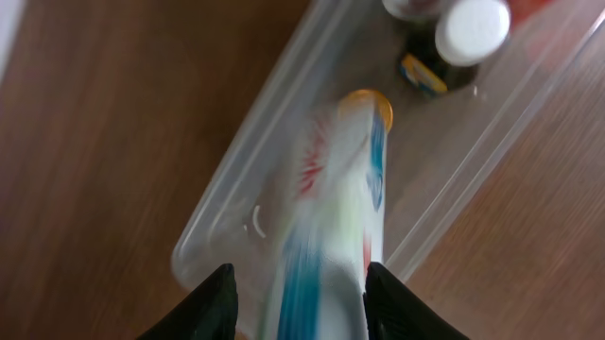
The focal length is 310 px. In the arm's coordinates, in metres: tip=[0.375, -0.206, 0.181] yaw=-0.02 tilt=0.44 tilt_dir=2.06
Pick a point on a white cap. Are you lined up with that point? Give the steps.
White cap: pixel (474, 26)
Where the gripper would land: (349, 193)
Offset right in the image ≈ 0.065 m
Offset up in the image ≈ 0.099 m
Image right, in the arm's axes = (cos(yaw), sin(yaw)) = (cos(-0.02), sin(-0.02)) = (1.000, -0.020)
Image up, in the arm's axes = (-sin(yaw), cos(yaw)) = (0.020, 1.000)
Move = offset right × image right + offset up × image up = 0.065 × (1.000, -0.020) + 0.099 × (0.020, 1.000) = (0.067, 0.098) m
Target = tip + move = (0.375, -0.206) + (0.067, 0.098) = (0.442, -0.108) m
Distance to move = √(0.067² + 0.098²) = 0.119 m
Lined up (within 0.02 m)? 0.119 ≥ 0.02, so no
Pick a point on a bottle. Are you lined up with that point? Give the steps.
Bottle: pixel (446, 50)
Where the gripper would land: (349, 193)
Offset right in the image ≈ 0.055 m
Offset up in the image ≈ 0.090 m
Image right, in the arm's axes = (cos(yaw), sin(yaw)) = (cos(-0.02), sin(-0.02)) = (1.000, -0.020)
Image up, in the arm's axes = (-sin(yaw), cos(yaw)) = (0.020, 1.000)
Move = offset right × image right + offset up × image up = 0.055 × (1.000, -0.020) + 0.090 × (0.020, 1.000) = (0.057, 0.089) m
Target = tip + move = (0.375, -0.206) + (0.057, 0.089) = (0.432, -0.117) m
Distance to move = √(0.057² + 0.089²) = 0.106 m
Lined up (within 0.02 m)? 0.106 ≥ 0.02, so no
